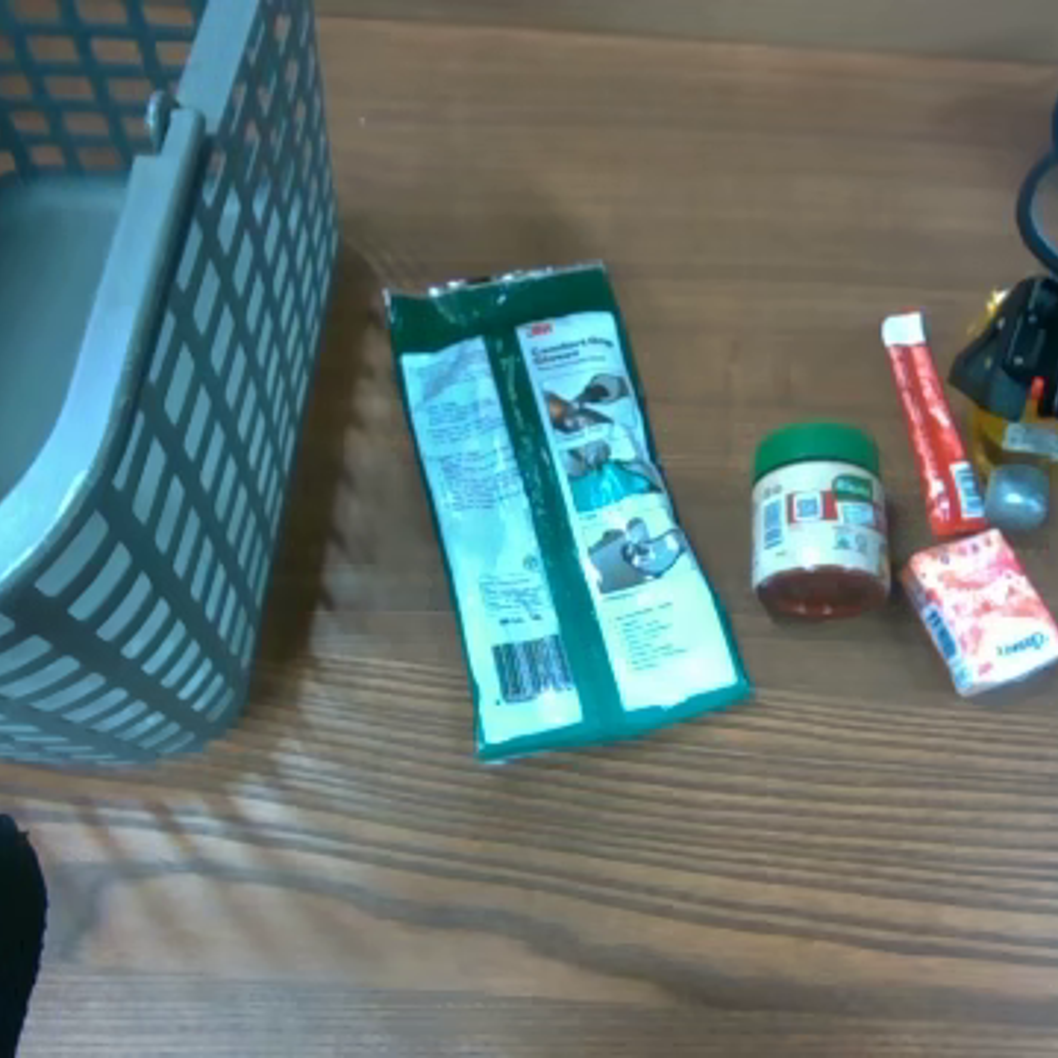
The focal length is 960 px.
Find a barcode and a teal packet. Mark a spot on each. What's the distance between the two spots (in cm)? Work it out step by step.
Barcode: pixel (530, 662), depth ≈ 47.4 cm
Teal packet: pixel (589, 612), depth ≈ 48.8 cm
Difference in the image plane ≈ 3.8 cm
Depth difference = 48.8 - 47.4 = 1.4 cm
Straight-line distance = sqrt(difference in the image plane^2 + depth difference^2) = sqrt(3.8^2 + 1.4^2) = 4.0 cm
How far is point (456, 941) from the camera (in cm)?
43.2
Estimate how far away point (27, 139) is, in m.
0.57
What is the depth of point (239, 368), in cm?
37.0
